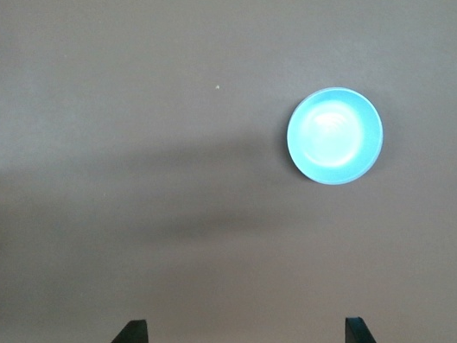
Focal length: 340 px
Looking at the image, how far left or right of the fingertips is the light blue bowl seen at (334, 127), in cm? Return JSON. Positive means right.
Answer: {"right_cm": 10.2}
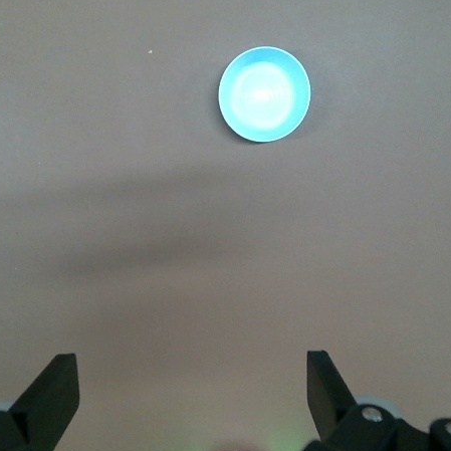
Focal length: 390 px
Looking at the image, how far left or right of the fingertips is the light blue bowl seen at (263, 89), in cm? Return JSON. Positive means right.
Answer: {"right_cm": 7.7}
